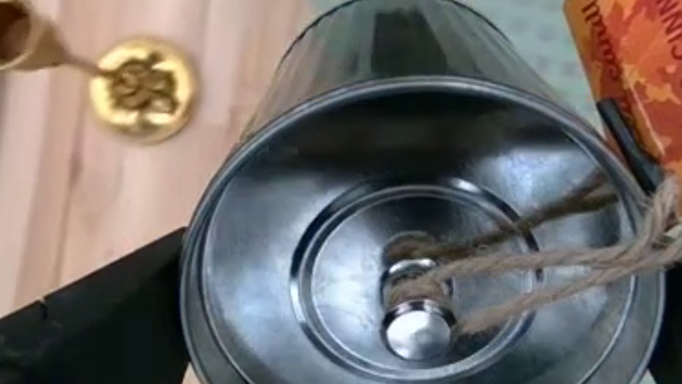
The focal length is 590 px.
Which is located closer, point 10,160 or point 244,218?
point 244,218

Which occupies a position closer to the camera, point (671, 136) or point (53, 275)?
point (671, 136)

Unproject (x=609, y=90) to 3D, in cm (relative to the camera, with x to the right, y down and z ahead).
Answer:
(4.5, -1.7, 9.6)

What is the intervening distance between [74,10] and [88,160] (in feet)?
0.310

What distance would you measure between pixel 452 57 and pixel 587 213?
3.1 centimetres

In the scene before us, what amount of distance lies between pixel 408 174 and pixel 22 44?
7.87 inches

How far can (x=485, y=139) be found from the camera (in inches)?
3.37

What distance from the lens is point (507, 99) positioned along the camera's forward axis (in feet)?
0.258

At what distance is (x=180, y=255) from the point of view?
0.309 ft

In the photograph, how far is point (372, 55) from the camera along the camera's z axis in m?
0.093

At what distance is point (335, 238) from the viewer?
91 mm

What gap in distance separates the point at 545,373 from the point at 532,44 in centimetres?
15.3

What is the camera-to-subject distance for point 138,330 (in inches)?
3.26

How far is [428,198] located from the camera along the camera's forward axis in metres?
0.089

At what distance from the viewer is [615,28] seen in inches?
3.66

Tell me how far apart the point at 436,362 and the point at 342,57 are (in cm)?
5.2

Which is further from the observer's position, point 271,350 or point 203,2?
point 203,2

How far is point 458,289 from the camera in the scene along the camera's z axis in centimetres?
8.9

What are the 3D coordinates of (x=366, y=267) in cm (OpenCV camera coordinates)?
(0.4, 1.1, 9.1)

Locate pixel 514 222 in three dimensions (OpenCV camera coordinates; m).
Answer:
(0.026, 0.004, 0.088)

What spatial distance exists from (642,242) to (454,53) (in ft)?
0.129
